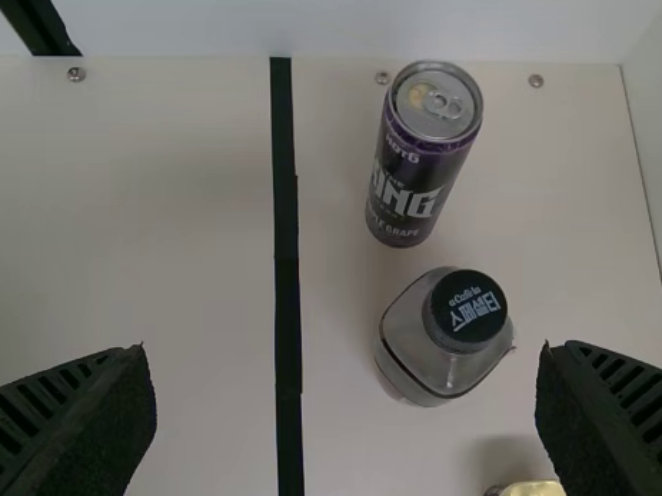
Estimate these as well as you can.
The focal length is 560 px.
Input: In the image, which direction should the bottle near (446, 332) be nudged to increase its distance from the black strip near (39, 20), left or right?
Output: right
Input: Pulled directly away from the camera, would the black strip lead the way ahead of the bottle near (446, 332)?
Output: yes
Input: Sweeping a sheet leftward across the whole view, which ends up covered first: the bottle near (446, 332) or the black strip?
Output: the bottle
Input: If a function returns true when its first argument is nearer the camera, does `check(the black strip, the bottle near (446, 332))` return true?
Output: no
